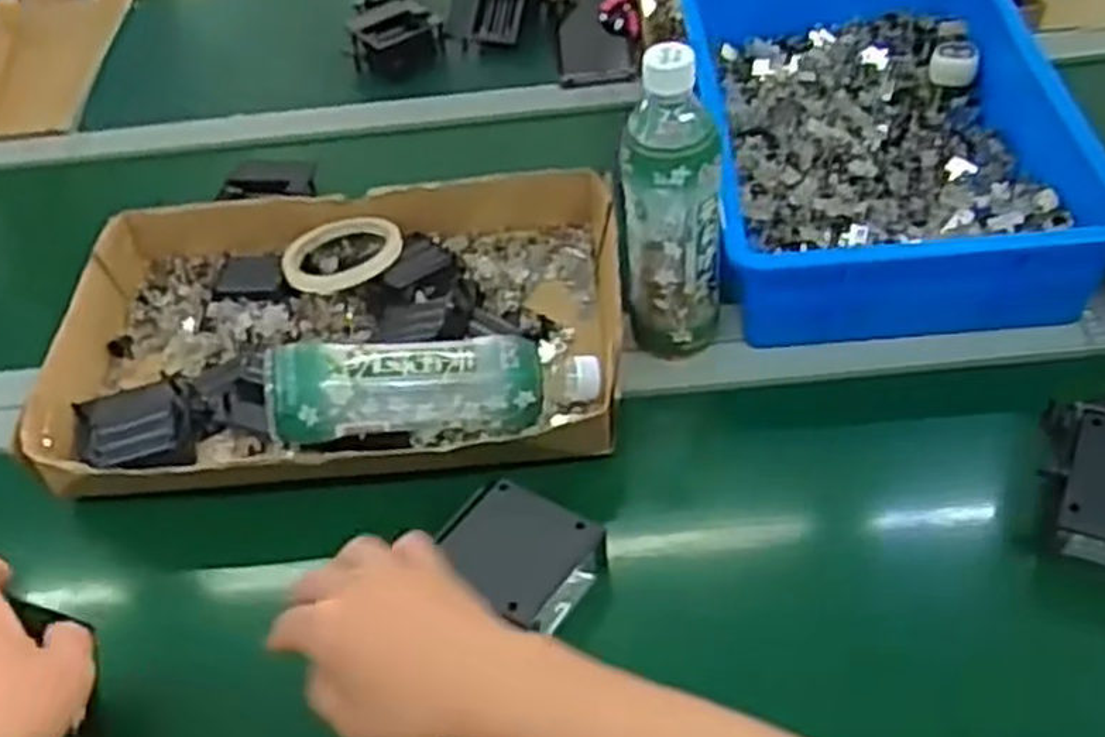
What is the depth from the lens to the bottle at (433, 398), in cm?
67.6
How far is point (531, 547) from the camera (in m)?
0.59
